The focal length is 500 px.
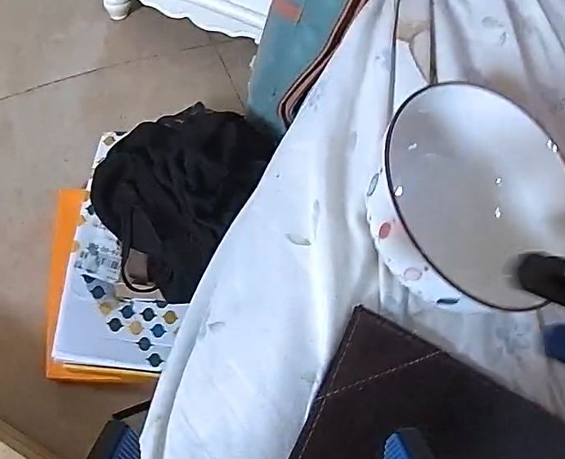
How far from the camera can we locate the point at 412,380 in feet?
0.725

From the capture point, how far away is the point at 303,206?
24.3cm

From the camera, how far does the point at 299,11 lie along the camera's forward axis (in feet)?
1.228

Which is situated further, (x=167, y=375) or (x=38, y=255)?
(x=38, y=255)

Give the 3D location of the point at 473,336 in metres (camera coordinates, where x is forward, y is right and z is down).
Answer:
(0.239, 0.097, 0.052)

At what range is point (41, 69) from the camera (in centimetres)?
75.3

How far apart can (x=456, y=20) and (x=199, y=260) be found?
0.933 ft

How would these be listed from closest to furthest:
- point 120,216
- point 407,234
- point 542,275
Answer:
1. point 542,275
2. point 407,234
3. point 120,216

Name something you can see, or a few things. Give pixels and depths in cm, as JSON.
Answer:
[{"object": "floral white bedsheet", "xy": [223, 404], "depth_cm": 20.6}]

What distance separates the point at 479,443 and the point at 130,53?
31.15 inches

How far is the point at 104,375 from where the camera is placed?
0.577 meters

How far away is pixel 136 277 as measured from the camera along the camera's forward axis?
48.6 centimetres

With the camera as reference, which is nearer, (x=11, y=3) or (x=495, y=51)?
(x=495, y=51)

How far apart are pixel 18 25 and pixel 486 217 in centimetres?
86.9

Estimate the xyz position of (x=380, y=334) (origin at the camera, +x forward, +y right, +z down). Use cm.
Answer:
(22.5, 4.5, 4.7)

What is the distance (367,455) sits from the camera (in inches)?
7.99

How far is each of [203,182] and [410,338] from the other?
0.257 metres

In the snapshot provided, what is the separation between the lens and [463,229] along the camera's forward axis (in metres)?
0.256
